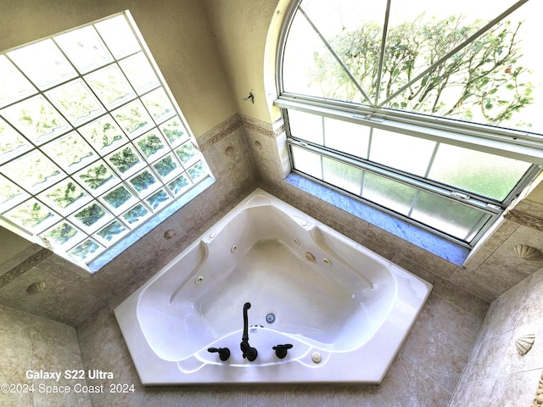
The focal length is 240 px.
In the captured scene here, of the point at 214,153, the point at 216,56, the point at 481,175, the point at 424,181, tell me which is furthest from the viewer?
the point at 214,153

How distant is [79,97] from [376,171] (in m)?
2.00

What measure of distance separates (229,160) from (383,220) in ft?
4.92

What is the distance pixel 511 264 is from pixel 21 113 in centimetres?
285

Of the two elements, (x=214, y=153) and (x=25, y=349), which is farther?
(x=214, y=153)

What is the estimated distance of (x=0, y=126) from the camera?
4.29ft

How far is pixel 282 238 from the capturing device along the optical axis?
2672 millimetres

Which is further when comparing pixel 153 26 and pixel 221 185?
pixel 221 185

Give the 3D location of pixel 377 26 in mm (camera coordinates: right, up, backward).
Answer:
(535, 889, -1222)

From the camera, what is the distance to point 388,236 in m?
1.88

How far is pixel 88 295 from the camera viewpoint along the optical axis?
6.37 ft

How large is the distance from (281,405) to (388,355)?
2.35 ft

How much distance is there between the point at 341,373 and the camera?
1.47 m

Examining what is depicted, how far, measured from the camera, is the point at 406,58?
1228 mm

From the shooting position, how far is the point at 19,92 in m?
1.31

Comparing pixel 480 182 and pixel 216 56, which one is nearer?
pixel 480 182

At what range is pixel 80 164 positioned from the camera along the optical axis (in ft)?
5.42

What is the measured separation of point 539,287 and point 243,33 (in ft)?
7.12

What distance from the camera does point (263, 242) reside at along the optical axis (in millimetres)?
2754

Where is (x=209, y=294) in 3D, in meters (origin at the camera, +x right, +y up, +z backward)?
(-0.62, -0.92, -2.44)

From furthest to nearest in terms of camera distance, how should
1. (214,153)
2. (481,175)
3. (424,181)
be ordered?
(214,153) → (424,181) → (481,175)

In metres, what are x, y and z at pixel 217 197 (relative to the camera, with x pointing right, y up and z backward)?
(-0.55, 0.06, -2.50)

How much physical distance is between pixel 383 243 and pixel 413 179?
0.60 m
